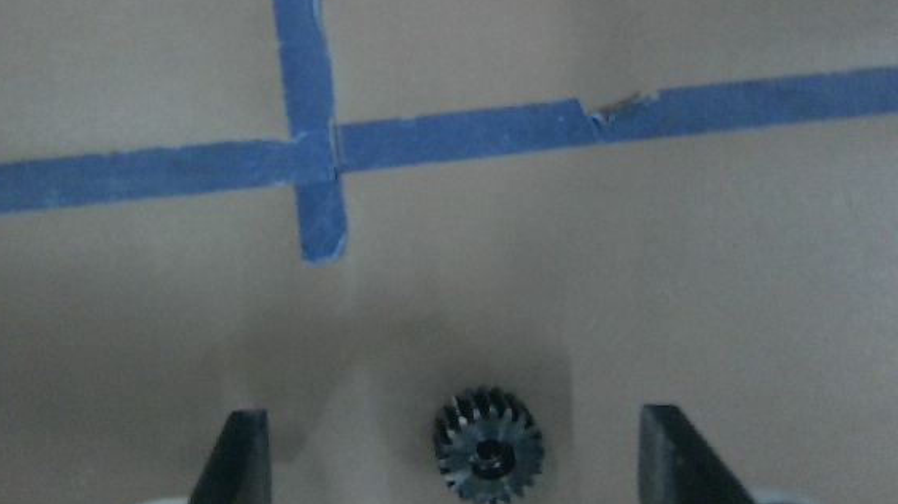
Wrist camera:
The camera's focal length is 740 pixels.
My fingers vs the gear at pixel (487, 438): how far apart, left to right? right: 7 mm
